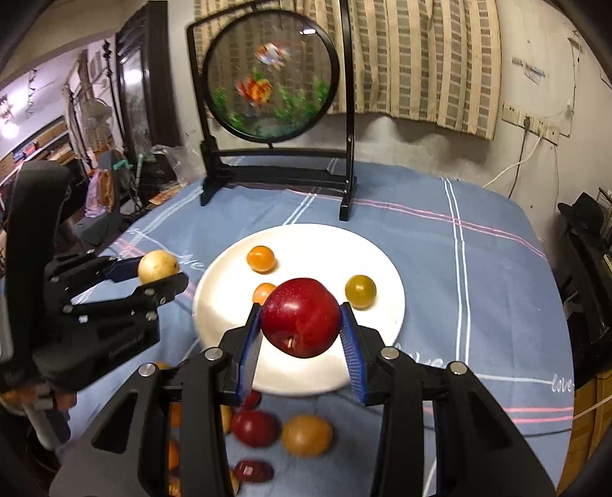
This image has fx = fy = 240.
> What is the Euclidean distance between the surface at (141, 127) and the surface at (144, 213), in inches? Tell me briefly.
Straight-line distance, the surface at (141, 127) to the surface at (144, 213): 27.4 in.
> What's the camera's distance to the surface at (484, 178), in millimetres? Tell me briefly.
Looking through the camera, the surface at (484, 178) is about 791 mm away.
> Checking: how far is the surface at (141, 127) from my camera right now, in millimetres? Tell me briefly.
The surface at (141, 127) lies at roughly 1197 mm from the camera.
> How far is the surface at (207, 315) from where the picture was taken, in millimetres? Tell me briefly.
Along the camera's viewing axis, the surface at (207, 315) is 261 mm out.
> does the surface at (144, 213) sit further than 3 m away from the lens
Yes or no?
no
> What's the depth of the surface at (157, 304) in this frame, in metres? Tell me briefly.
Measured from the camera, the surface at (157, 304) is 0.130 m away.
